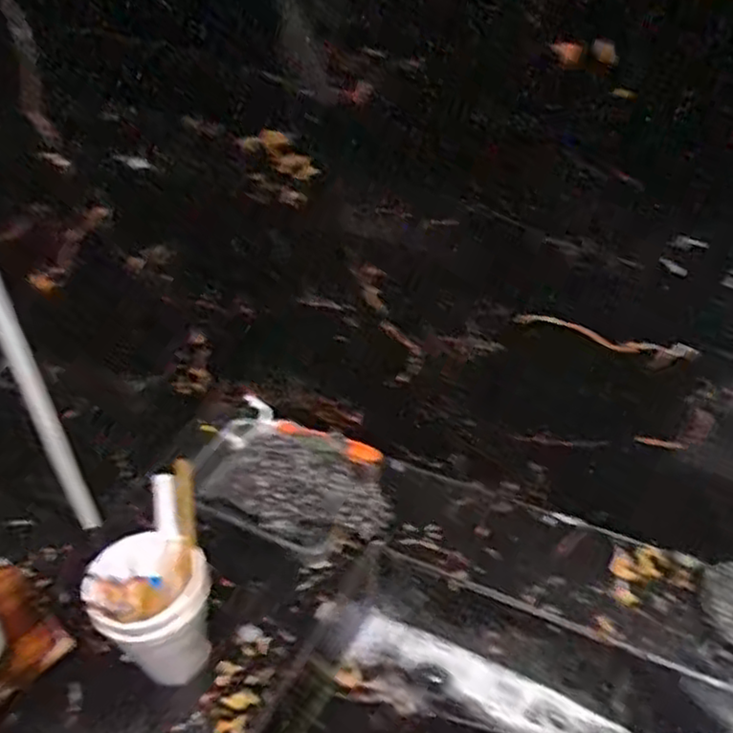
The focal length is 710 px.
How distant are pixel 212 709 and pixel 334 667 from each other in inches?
6.18

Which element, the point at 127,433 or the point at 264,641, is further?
the point at 127,433

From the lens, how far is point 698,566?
0.599 meters

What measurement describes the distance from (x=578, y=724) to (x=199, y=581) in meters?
0.371

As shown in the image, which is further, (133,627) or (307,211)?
(307,211)

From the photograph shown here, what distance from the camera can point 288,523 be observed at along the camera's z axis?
625 mm

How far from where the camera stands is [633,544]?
62.7cm

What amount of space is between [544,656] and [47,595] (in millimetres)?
442

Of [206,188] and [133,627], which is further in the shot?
[206,188]

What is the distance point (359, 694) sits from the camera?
0.644 meters

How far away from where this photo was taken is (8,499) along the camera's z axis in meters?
0.781

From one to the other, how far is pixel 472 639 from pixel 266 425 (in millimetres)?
298

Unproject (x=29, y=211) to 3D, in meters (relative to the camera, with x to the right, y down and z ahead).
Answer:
(-0.240, -0.111, 0.505)

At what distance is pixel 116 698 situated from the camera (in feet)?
1.785

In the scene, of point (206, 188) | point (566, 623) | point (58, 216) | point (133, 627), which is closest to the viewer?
point (133, 627)

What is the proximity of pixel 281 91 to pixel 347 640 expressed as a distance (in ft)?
1.646

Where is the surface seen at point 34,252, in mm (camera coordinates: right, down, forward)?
(-249, -86, 533)

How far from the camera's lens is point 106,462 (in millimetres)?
689

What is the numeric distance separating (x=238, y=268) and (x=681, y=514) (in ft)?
1.568

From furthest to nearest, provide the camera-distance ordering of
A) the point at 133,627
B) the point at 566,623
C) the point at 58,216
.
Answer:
the point at 566,623, the point at 58,216, the point at 133,627

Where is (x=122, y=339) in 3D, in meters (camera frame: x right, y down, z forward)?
(-0.229, -0.026, 0.670)

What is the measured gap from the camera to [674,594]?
1.942 ft

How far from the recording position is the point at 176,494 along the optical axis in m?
0.513
